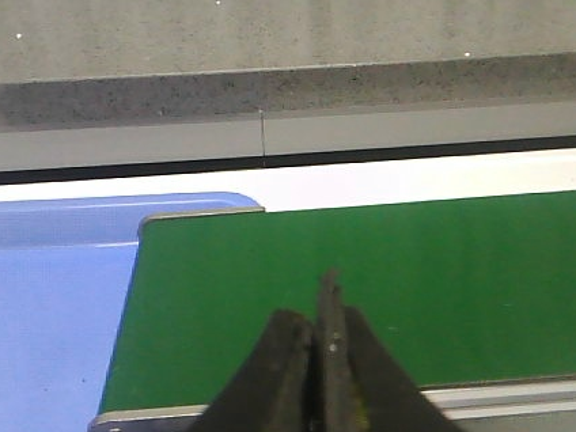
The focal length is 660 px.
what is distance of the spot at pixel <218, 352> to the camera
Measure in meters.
0.326
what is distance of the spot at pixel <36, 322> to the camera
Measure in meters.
0.444
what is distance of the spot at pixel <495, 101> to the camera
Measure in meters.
0.573
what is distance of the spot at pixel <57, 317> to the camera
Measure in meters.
0.448
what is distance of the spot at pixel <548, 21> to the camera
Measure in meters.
0.613
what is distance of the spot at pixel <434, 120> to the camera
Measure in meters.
0.588
